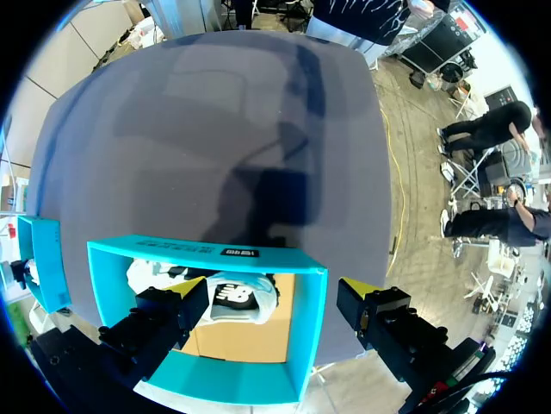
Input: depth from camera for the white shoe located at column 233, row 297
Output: 284 millimetres or so.
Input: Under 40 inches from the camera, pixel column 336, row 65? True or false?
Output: True.
